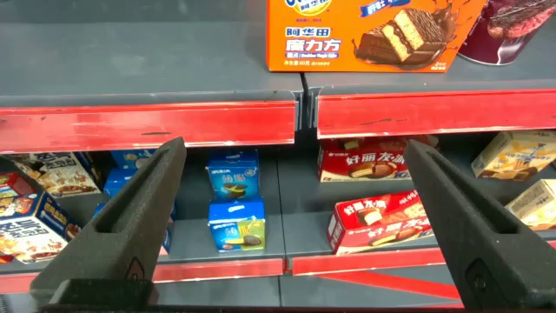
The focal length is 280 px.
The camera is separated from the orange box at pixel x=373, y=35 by 26cm.
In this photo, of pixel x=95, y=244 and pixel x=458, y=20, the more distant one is pixel x=458, y=20.
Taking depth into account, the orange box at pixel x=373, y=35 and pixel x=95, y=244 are 26cm apart.
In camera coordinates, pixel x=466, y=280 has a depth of 8cm.
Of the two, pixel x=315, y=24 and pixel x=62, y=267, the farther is pixel x=315, y=24.
